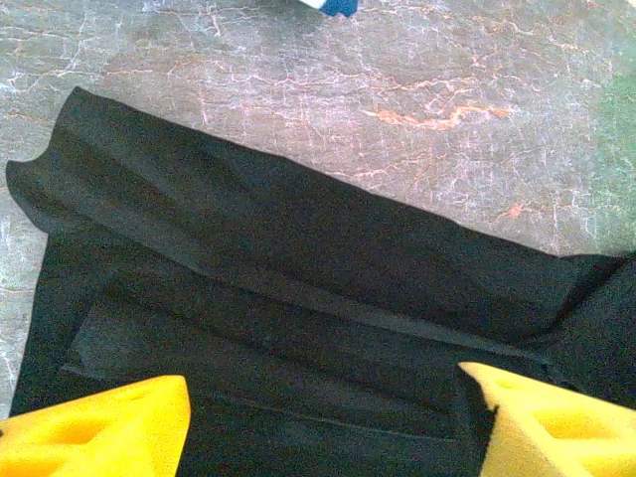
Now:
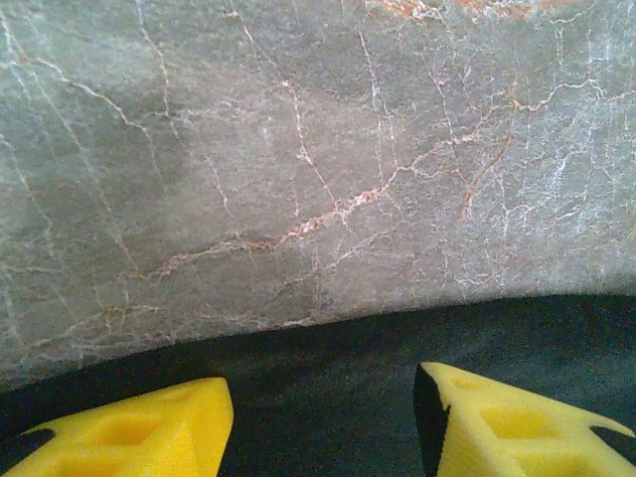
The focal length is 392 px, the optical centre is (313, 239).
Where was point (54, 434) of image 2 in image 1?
on the gripper
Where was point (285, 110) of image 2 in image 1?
[357, 141]
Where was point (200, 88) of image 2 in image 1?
[337, 131]
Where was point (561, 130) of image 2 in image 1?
[451, 167]
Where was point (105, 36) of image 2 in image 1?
[319, 117]
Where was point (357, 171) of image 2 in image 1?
[376, 162]
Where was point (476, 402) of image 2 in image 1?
on the gripper
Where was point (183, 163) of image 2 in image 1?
[331, 148]
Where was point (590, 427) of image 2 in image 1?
on the gripper
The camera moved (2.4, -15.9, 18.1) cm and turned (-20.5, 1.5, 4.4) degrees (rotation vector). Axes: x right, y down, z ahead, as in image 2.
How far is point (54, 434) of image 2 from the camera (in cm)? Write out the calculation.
In image 1: it moves with the camera, so can't triangulate
Depth ≈ 6.5 cm
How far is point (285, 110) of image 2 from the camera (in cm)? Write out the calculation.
In image 1: (357, 141)
Lens distortion: small
Without the rotation = (357, 141) rotated by (20.5, -1.5, -4.4) degrees = (338, -34)
Disparity in y = -34 - 110 = -144 px
Pixels from centre = -34 - 239 = -273 px
Depth = (focal length × move down - pixels from centre × move ahead) / disparity = (392 × (-15.9) - (-273) × 18.1) / (-144) = (-6232.8 - (-4941.3)) / (-144) = -1291.5 / (-144) = 9.0 cm
